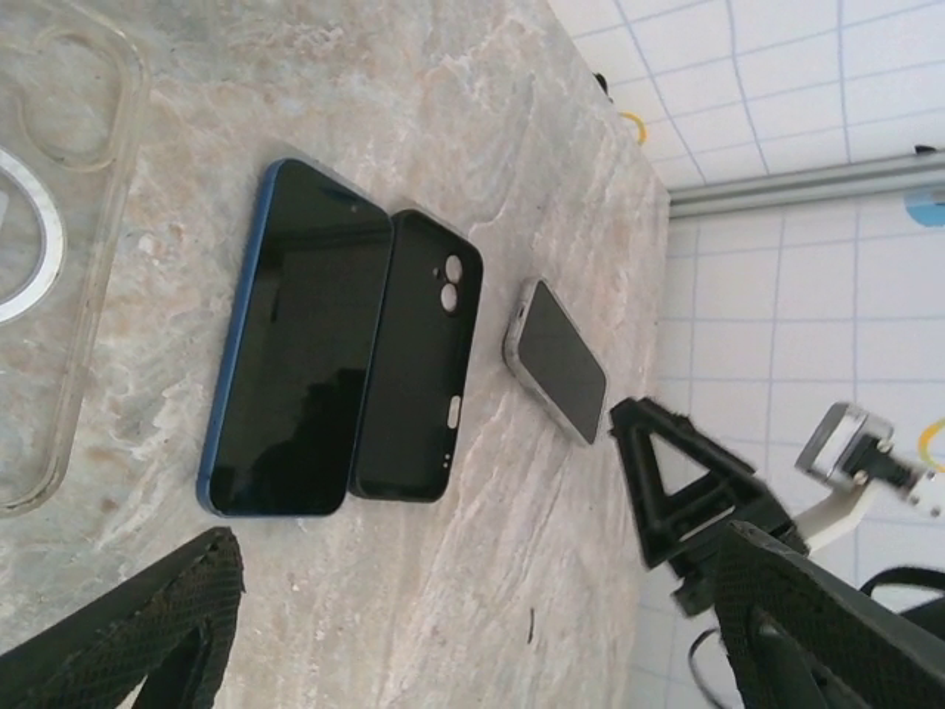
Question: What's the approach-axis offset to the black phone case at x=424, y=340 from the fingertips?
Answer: 216 millimeters

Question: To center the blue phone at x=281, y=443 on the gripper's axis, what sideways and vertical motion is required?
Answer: Left: 80 millimeters, down: 68 millimeters

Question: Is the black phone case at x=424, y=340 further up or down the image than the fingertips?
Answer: Up

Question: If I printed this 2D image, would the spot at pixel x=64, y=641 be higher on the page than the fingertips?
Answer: No

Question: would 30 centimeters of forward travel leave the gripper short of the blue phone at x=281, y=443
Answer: No

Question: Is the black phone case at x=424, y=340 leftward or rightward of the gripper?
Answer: Left

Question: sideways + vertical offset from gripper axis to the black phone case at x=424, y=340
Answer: Left: 28 millimeters, down: 65 millimeters

